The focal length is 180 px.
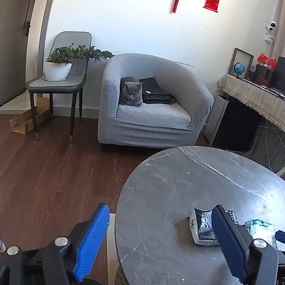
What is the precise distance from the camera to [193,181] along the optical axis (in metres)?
0.33

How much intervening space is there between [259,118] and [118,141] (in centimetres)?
139.2

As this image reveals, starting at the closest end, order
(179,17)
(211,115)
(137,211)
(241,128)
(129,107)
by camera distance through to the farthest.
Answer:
(137,211), (129,107), (179,17), (241,128), (211,115)

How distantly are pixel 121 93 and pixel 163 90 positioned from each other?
48.4 centimetres

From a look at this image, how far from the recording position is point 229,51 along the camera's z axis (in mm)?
1458

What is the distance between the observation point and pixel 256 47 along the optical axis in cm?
141.3

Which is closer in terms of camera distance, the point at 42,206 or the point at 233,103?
the point at 42,206

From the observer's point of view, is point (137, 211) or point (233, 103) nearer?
point (137, 211)

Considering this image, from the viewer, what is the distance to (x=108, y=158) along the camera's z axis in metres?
1.22

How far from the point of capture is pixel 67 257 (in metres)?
0.07

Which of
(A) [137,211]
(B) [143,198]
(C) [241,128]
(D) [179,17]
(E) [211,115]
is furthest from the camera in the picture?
(E) [211,115]

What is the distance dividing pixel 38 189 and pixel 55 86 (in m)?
0.68

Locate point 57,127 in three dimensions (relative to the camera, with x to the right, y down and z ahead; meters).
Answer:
(-0.764, -0.146, 1.472)

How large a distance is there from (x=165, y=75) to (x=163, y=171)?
4.073 feet

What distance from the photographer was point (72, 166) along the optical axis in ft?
3.55

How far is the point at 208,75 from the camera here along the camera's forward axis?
1.59m

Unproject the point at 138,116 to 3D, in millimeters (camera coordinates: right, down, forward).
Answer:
(-26, -159, 1077)

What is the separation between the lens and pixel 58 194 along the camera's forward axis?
0.86 m

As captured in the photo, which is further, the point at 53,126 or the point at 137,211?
the point at 53,126

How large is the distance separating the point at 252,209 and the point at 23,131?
5.316ft

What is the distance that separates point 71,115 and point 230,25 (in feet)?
5.39

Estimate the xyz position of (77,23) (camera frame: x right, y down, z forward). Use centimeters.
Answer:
(-59.6, -106.4, 124.9)

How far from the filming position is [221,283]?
0.509 feet
